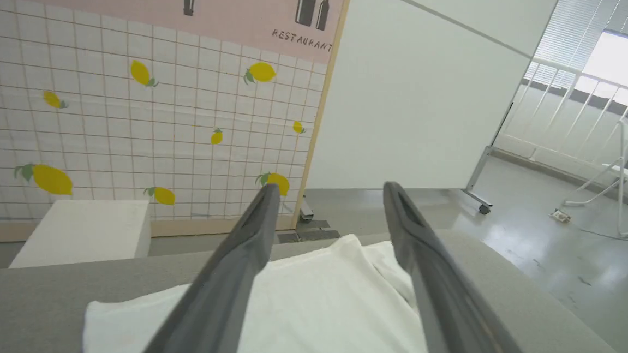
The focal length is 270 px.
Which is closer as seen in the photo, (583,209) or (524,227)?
(524,227)

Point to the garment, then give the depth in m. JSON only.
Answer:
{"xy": [311, 307], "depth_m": 0.334}

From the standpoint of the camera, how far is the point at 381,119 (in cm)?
116.0

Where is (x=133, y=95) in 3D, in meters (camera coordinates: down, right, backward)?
(-0.197, -0.440, -0.654)

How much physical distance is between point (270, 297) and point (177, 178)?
23.44 inches

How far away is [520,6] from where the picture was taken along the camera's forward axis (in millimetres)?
1139

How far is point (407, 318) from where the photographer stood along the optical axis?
346 millimetres

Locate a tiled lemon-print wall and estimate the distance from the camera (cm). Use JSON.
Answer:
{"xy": [109, 121], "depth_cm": 66.4}

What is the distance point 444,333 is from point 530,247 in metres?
1.726

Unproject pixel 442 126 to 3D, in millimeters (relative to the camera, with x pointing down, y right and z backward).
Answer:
(-252, 637, -1317)

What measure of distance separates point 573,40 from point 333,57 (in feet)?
9.873

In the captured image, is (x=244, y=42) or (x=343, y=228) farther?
(x=343, y=228)

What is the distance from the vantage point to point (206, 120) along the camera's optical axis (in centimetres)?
74.4

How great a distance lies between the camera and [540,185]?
235.5cm

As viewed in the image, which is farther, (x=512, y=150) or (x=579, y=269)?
(x=512, y=150)

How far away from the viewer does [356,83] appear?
103.6cm

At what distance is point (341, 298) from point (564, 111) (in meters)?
3.456

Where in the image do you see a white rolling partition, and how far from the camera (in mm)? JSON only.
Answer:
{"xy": [420, 95], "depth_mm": 1177}

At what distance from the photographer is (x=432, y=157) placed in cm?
139.9

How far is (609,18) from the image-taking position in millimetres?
2134
